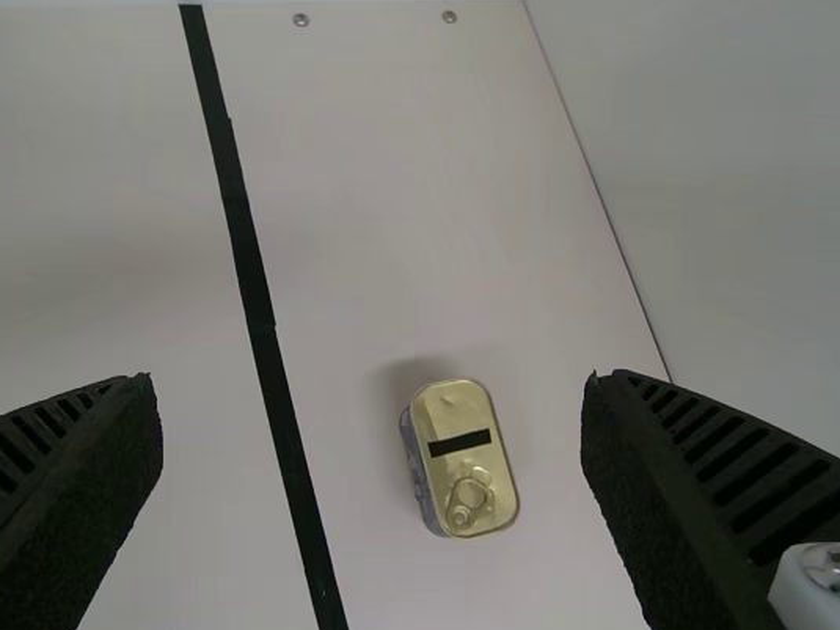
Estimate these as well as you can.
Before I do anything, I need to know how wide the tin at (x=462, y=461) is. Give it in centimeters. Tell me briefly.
In reality, the tin at (x=462, y=461) is 6.3 centimeters wide.
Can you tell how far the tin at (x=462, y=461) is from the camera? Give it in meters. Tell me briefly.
Looking through the camera, the tin at (x=462, y=461) is about 0.396 meters away.
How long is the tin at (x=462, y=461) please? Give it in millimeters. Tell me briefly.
The estimated length of the tin at (x=462, y=461) is 100 millimeters.
